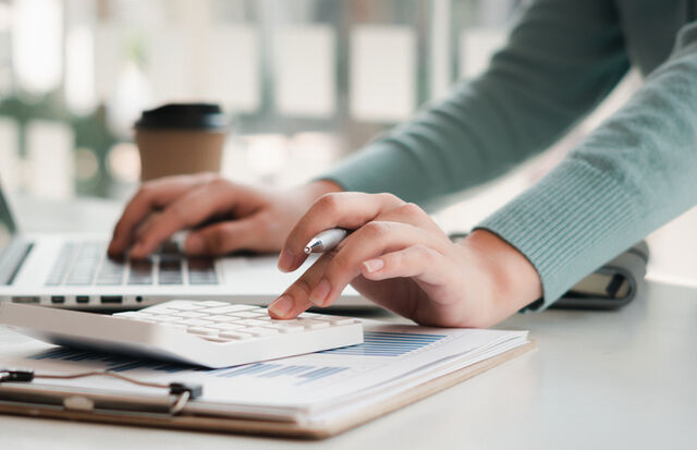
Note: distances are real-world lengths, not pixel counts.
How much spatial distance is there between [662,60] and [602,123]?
452 mm

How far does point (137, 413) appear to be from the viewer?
44 cm

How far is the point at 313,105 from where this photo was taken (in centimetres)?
406

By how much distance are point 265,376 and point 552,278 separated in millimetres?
288

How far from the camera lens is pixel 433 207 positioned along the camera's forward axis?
115 cm

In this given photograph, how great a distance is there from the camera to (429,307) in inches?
25.6

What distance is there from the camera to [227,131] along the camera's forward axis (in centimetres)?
114

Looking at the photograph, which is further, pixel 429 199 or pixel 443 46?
pixel 443 46

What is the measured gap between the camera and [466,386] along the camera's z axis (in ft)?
1.80

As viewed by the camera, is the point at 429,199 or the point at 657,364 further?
the point at 429,199

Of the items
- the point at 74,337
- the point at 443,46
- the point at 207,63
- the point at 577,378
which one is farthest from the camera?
the point at 207,63

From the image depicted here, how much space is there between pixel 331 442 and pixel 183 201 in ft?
1.61

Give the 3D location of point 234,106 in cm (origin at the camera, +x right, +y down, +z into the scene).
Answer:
(-55, -57, 452)

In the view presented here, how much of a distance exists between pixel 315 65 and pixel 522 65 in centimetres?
295

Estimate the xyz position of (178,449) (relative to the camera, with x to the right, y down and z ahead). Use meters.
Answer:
(-0.08, 0.10, 0.42)

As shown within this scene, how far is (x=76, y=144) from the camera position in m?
5.29

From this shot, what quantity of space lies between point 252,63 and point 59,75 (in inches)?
61.9

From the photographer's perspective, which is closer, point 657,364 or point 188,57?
point 657,364

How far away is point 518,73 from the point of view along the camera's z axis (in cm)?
122

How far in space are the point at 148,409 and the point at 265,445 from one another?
61 mm

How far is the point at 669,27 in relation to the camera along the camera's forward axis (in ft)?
3.84

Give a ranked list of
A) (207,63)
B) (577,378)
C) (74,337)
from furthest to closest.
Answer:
(207,63)
(577,378)
(74,337)

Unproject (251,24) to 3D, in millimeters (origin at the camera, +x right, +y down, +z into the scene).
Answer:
(-464, -953, 4485)
